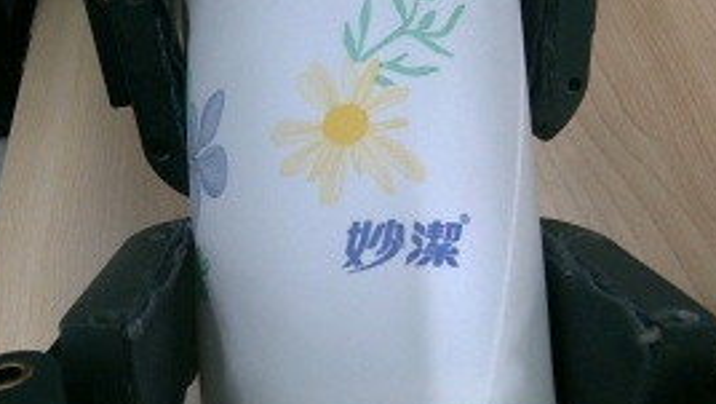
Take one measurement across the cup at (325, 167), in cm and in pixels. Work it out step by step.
True size ≈ 4.5 cm
Endpoints: (190, 177), (529, 154)
Apparent size = √((529 - 190)² + (177 - 154)²) = 340 px
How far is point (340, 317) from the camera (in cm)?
6.9
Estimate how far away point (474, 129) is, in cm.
7.2
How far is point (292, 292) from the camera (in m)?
0.071
